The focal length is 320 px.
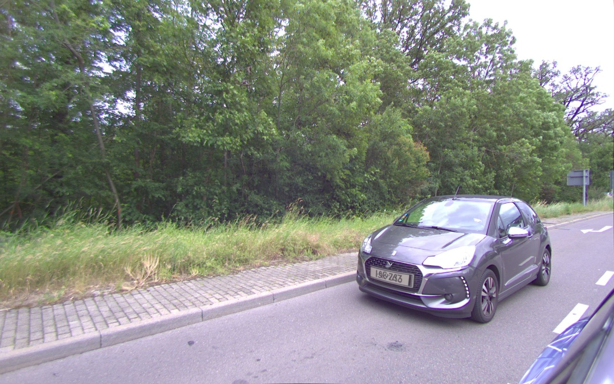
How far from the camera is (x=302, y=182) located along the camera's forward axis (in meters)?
13.6

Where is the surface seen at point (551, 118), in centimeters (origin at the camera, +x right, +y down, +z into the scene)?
(1952, -524, 2493)

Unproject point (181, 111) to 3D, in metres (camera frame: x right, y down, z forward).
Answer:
(-3.96, -2.40, 10.35)

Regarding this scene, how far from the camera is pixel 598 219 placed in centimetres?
1907

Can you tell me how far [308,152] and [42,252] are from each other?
401 inches

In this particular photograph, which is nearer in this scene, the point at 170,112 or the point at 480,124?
the point at 170,112

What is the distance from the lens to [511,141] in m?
24.9

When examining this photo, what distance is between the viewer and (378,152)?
16804 mm

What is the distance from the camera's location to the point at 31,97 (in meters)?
8.40

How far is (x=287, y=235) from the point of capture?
6.33 metres

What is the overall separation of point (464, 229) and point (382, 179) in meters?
12.1

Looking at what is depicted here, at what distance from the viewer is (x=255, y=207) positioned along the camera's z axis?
13001 mm

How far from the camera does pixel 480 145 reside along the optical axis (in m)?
26.1

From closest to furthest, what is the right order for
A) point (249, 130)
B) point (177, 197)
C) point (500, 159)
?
1. point (249, 130)
2. point (177, 197)
3. point (500, 159)

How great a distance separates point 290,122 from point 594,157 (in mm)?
52018

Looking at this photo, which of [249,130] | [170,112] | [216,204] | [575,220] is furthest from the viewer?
[575,220]

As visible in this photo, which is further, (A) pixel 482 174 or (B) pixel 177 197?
(A) pixel 482 174

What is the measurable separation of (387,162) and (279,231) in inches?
454

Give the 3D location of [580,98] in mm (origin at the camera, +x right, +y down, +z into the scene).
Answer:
(39331, -12254, 44934)

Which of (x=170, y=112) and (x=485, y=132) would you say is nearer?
(x=170, y=112)

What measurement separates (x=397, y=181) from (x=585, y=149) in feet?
153

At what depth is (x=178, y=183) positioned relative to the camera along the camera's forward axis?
438 inches

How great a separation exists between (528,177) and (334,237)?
98.3 ft
